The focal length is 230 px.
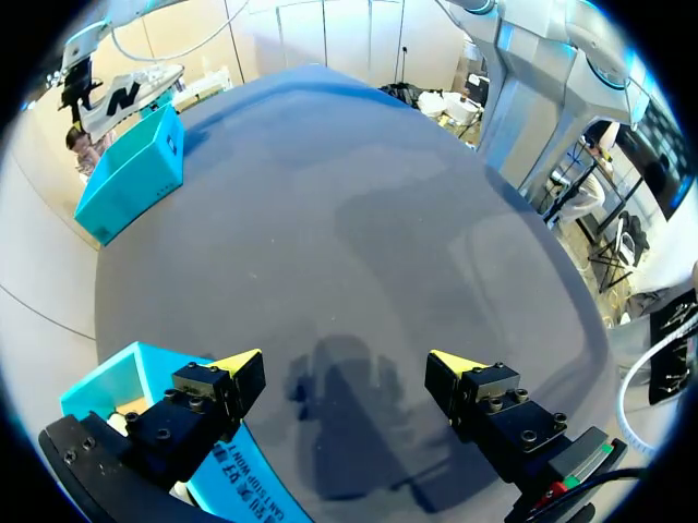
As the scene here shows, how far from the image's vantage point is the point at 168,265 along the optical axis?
12.57 inches

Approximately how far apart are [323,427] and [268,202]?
1.152 ft

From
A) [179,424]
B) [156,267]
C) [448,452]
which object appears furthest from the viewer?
[156,267]

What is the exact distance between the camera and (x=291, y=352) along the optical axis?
264 millimetres

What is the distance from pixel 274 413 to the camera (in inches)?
9.00

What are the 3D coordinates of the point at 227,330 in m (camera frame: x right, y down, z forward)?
(-0.161, 0.086, 0.274)

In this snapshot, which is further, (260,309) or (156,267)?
(156,267)

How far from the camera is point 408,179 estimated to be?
39.0 centimetres

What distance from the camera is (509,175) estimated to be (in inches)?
25.13

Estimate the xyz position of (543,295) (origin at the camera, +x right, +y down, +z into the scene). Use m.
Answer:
(0.337, 0.050, 0.286)

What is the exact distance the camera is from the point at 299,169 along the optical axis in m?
0.406

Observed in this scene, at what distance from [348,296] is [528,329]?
0.933ft

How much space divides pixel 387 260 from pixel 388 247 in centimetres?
2.2

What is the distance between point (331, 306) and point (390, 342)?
0.088 meters

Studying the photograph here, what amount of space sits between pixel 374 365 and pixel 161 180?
21.80 inches

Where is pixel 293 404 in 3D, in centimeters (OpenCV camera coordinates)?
(-6.3, 16.5, 23.5)

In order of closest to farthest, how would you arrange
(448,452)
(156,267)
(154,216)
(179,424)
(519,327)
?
(179,424) → (448,452) → (519,327) → (156,267) → (154,216)

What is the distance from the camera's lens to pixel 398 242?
33.0 centimetres

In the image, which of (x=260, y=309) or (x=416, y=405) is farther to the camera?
(x=260, y=309)

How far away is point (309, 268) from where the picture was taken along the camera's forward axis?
0.314m

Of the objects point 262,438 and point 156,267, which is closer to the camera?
point 262,438

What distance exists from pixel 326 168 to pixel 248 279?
0.812 feet

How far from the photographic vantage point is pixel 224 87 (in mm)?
1296
